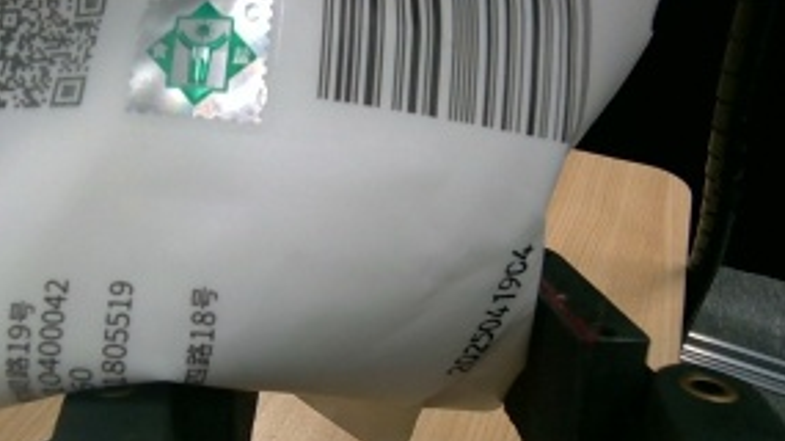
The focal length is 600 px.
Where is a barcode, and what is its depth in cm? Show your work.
Pixel: (455, 9)
Opposite edges: (325, 11), (587, 46)
Size in pixels = √((587 - 325)² + (46 - 11)²) = 264 px
True size ≈ 2.9 cm
Distance from the camera = focal length × true size / size in pixels = 600 × 2.9 / 264 = 6.6 cm
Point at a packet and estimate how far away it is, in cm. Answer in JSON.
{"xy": [161, 150], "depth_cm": 6.3}
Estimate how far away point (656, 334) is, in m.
0.24
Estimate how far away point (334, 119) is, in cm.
6.4
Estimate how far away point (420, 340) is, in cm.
7.0
